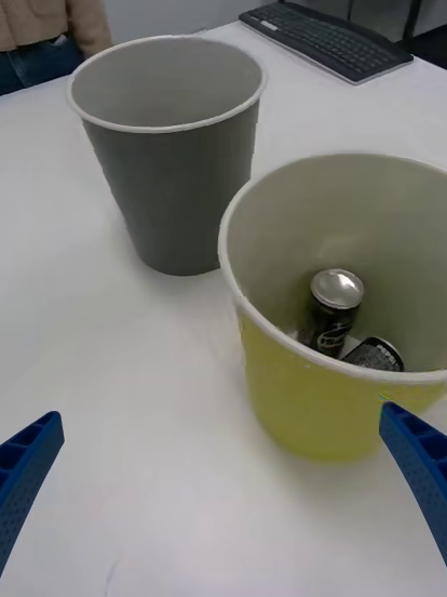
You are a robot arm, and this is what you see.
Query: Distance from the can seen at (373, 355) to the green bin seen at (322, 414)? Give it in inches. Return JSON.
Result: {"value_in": 6}
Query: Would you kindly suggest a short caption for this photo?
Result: Tabletop scene from a gripper's view
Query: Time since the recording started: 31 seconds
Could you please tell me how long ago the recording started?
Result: 31 seconds ago
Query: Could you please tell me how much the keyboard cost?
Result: Sorry, the photo can't show that.
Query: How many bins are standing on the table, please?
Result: There are two bins on the table.
